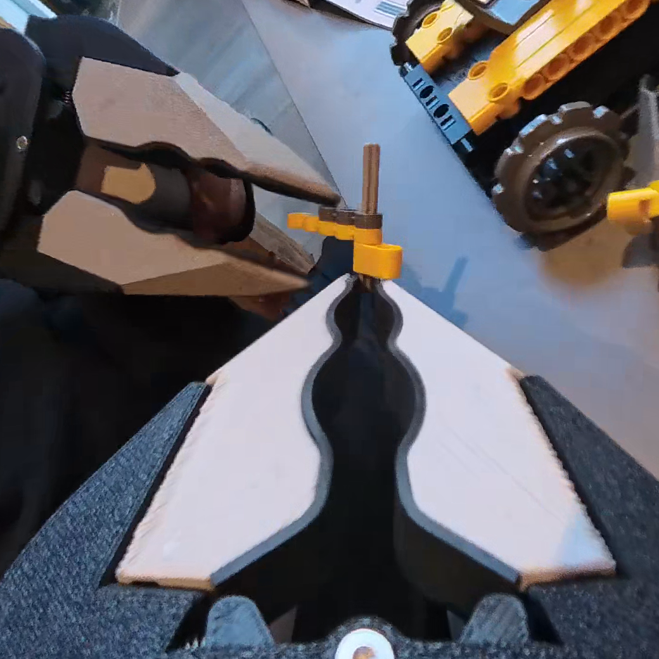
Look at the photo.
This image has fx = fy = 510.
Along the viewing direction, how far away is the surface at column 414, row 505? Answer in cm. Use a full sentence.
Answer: The surface at column 414, row 505 appears at a camera distance of 7.1 cm.
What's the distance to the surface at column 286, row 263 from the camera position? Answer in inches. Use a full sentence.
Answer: The distance from the camera to the surface at column 286, row 263 is 6.2 in.
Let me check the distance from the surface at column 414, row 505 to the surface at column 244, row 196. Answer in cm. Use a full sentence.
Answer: The segment joining the surface at column 414, row 505 and the surface at column 244, row 196 has a length of 19.5 cm.
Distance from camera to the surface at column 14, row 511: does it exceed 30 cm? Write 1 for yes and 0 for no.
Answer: 0
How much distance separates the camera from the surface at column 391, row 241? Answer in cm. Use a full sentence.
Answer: The camera sees the surface at column 391, row 241 at a depth of 21.3 cm.
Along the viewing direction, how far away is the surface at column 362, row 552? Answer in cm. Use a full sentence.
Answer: The surface at column 362, row 552 appears at a camera distance of 15.9 cm.
